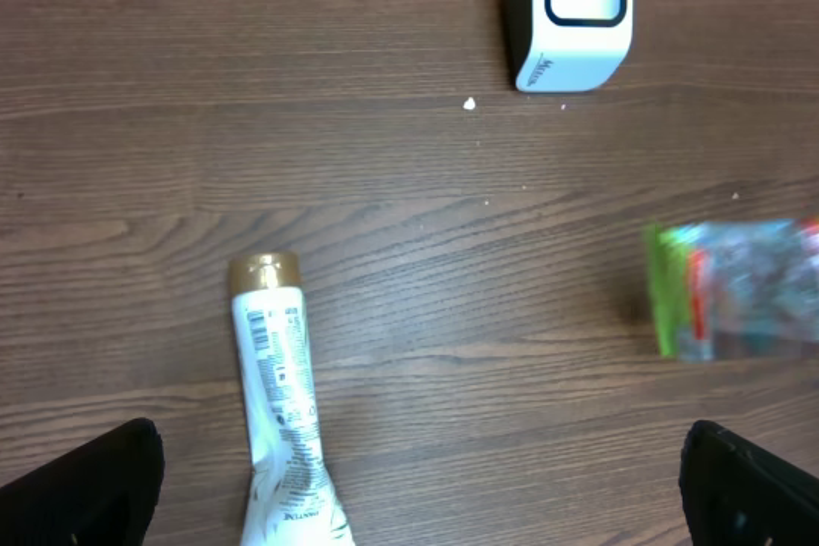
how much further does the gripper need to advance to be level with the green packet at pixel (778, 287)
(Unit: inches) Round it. ~8 inches
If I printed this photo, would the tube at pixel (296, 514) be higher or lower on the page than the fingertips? lower
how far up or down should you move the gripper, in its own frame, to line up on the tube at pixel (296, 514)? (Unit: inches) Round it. 8 inches down
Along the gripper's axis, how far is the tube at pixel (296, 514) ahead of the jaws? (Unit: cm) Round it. ~14 centimetres
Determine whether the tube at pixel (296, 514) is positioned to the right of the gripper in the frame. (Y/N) N
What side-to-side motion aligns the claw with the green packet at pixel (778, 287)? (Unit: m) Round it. 0.22 metres to the right
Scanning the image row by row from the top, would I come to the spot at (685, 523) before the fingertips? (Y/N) N
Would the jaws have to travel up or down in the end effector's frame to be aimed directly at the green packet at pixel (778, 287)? down
